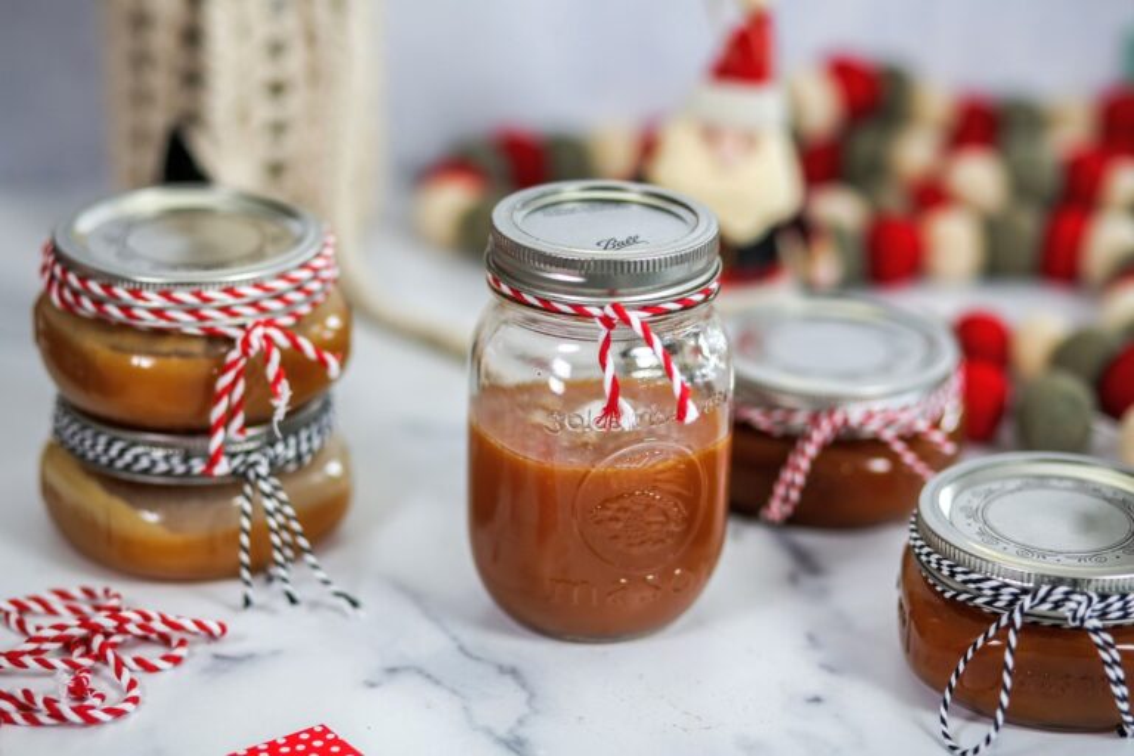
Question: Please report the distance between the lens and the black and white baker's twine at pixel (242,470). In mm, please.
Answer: 730 millimeters

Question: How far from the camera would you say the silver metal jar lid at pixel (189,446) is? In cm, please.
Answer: 72.3 centimeters

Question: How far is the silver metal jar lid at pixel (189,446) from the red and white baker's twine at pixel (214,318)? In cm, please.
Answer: 4.3 centimeters

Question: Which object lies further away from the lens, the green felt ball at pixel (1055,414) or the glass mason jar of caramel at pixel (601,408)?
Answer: the green felt ball

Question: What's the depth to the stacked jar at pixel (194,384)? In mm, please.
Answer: 712 millimeters

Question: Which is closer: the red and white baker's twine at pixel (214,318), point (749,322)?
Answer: the red and white baker's twine at pixel (214,318)

